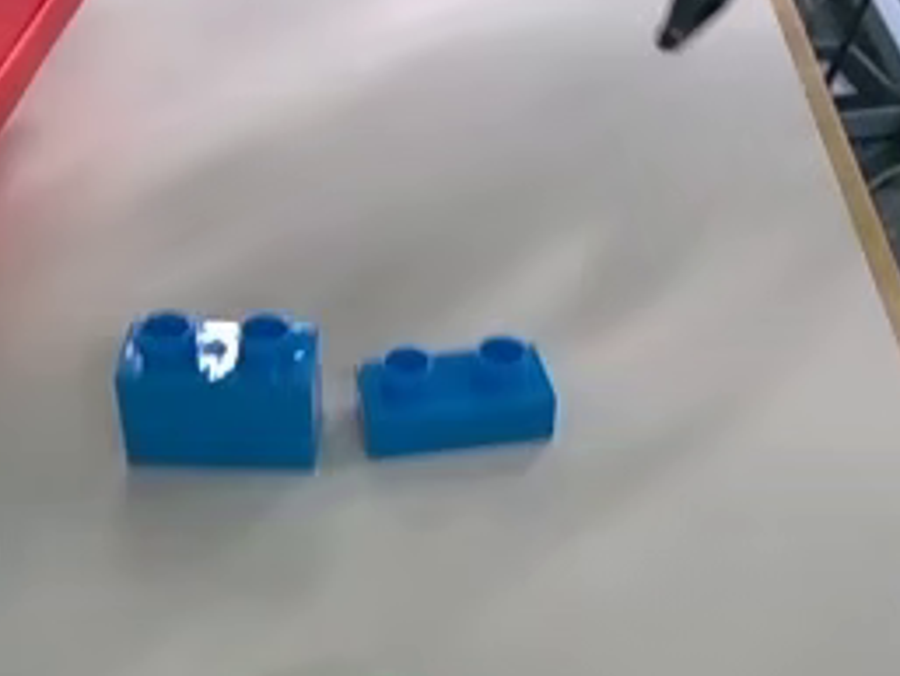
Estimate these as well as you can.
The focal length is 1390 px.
Operator: After a 90-degree counterclockwise rotation of the image, is the blue block at pixel (211, 390) positioned below or above the blue brick at pixel (478, 397)?
Robot: below
Operator: Camera's view: is rightward or leftward the way to push the blue brick at pixel (478, 397) so it ends up touching the blue block at pixel (211, 390)?
Robot: leftward
